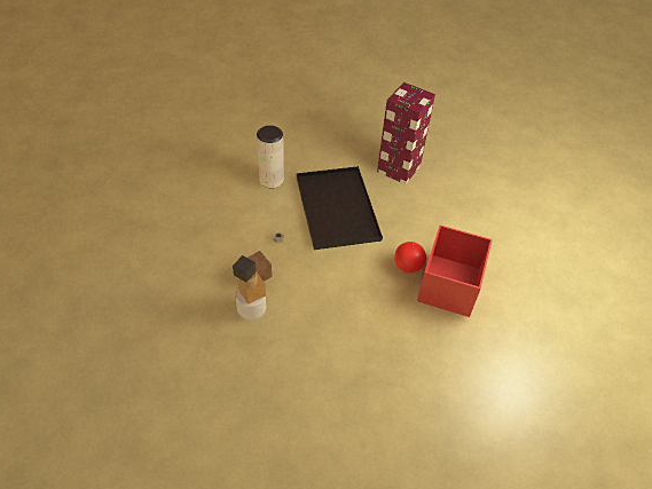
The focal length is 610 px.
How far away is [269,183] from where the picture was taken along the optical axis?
129.6cm

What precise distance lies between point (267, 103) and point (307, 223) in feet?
1.34

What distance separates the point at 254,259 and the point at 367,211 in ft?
0.91

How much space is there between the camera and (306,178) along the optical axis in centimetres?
133.2

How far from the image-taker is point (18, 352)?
3.405ft

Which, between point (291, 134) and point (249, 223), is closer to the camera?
point (249, 223)

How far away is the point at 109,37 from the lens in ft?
5.45

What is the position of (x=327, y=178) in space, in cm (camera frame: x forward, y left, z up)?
(133.4, -0.2, 14.5)

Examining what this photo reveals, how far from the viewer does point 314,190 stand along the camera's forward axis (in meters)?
1.31

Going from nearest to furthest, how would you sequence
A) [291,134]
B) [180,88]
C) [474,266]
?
[474,266] → [291,134] → [180,88]

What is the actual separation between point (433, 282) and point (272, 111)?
0.64 meters

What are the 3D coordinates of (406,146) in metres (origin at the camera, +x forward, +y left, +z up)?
(1.258, -0.164, 0.202)

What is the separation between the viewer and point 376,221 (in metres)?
1.25

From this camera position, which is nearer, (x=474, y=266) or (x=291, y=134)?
(x=474, y=266)

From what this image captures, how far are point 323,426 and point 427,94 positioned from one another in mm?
672

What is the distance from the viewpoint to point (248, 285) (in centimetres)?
103.4

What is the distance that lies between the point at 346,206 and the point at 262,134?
0.23 metres

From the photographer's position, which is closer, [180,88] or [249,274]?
[249,274]

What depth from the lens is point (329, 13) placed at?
1781 millimetres

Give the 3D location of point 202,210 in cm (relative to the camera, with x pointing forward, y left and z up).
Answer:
(126.4, 25.5, 7.1)

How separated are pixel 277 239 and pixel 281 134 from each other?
21.1cm

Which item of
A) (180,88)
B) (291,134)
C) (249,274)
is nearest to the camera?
(249,274)

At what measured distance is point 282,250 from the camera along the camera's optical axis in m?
1.20
